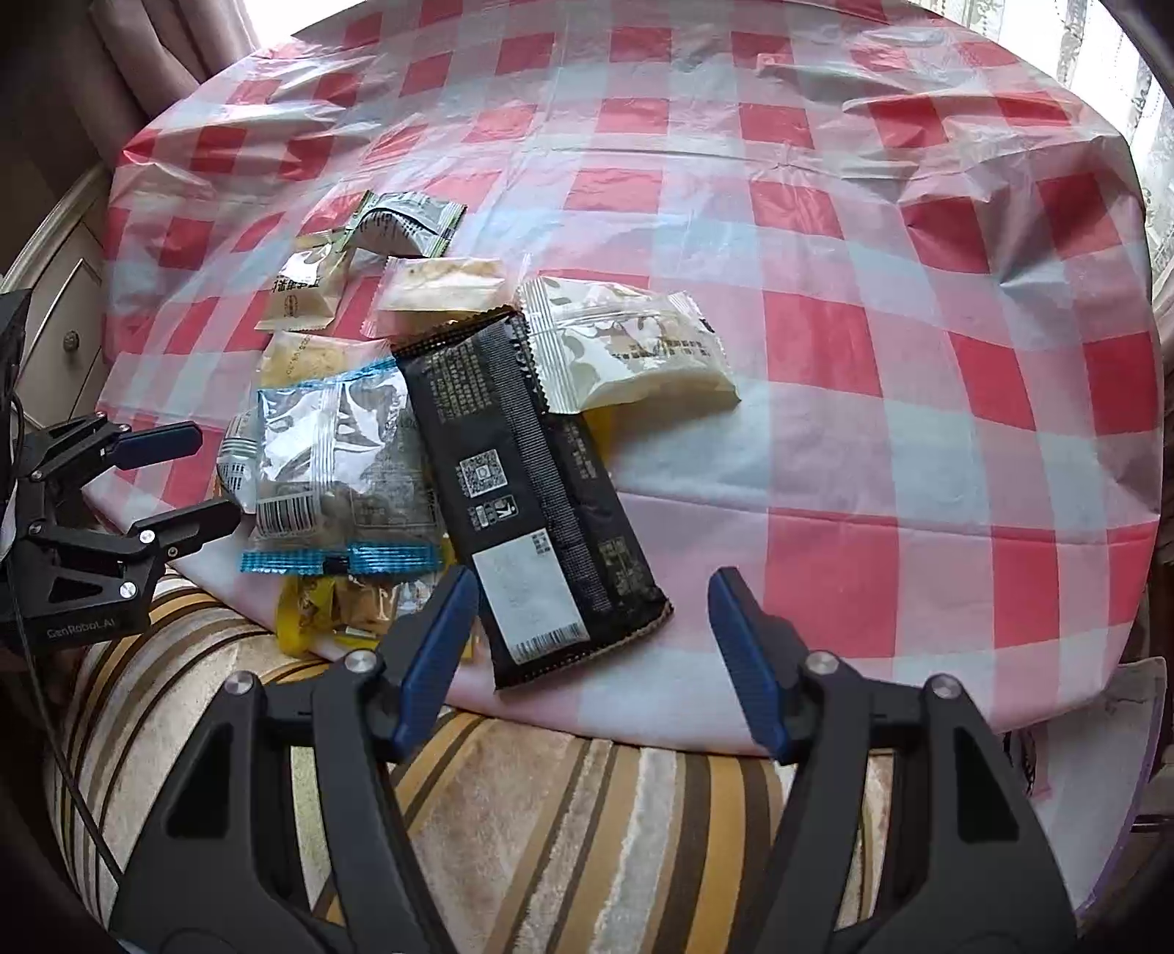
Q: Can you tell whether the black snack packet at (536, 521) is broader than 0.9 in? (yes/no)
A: Yes.
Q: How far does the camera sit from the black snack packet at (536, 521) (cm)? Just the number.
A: 14.2
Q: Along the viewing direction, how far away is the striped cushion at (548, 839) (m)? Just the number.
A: 0.084
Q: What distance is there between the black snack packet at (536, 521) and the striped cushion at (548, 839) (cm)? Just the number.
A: 9.6
